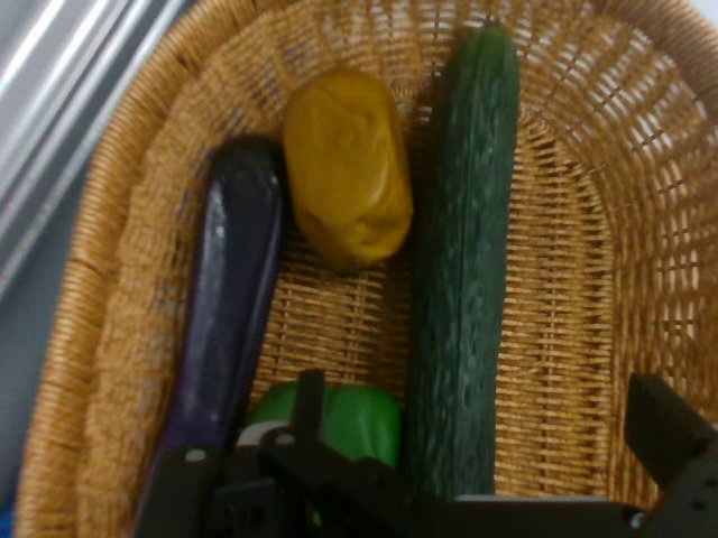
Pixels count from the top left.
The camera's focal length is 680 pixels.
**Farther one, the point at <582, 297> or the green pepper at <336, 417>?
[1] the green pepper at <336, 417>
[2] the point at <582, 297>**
[2]

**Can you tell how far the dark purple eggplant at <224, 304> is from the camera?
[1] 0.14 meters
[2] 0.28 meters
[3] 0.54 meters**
[2]

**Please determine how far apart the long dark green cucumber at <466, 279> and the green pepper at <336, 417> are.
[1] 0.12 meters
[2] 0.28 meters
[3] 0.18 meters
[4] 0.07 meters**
[4]

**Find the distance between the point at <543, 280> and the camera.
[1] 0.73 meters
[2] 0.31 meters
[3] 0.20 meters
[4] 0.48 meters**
[2]

